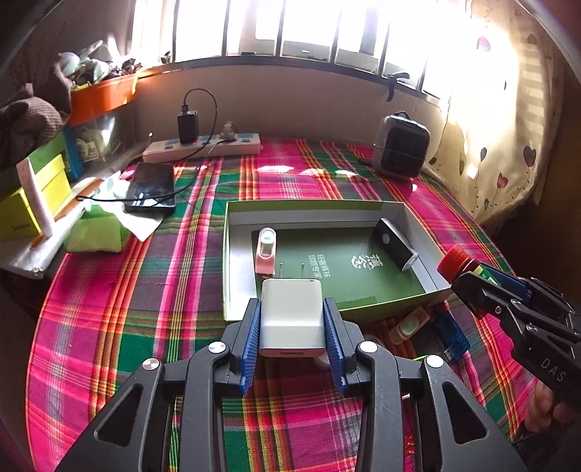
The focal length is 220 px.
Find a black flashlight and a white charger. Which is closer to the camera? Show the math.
Black flashlight: pixel (394, 242), depth ≈ 24.5 cm
White charger: pixel (292, 313), depth ≈ 10.6 cm
Compare the depths: 10.6 < 24.5
Closer: white charger
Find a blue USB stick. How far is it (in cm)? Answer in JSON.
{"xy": [451, 336], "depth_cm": 17.4}
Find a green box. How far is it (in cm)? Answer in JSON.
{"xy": [232, 254], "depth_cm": 23.2}
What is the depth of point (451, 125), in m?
0.47
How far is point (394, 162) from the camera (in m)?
0.40
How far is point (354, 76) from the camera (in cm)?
44.2
